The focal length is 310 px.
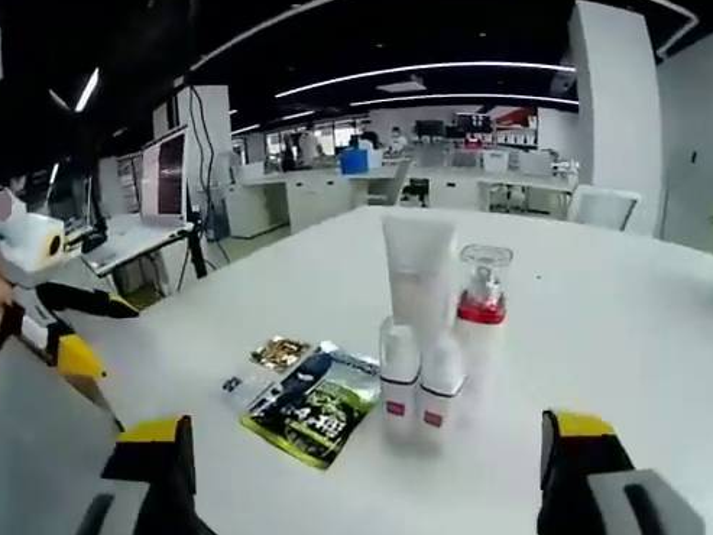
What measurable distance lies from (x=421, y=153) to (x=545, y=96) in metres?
2.604

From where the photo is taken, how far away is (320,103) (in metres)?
4.969

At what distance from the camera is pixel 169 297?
60.0cm

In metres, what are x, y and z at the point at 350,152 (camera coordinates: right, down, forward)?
(-0.065, -1.185, 2.988)

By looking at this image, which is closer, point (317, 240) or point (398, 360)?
point (398, 360)

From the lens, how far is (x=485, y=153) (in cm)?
267.3

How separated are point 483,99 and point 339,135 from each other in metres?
2.683

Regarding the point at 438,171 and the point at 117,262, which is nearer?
the point at 117,262

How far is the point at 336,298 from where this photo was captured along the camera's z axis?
0.531 metres

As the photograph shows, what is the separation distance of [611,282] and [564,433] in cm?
61.7

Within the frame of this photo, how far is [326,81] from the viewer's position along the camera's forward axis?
4337 mm

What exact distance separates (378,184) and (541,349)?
2710 mm

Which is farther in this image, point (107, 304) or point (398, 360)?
point (107, 304)

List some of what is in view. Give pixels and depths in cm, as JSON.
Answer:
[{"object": "upright bottles", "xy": [440, 386], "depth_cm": 19.5}]

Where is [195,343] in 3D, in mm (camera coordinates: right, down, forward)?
(-255, 117, 424)

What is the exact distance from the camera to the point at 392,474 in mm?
212

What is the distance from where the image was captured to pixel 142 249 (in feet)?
1.789

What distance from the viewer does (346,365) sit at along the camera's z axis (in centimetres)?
35.5
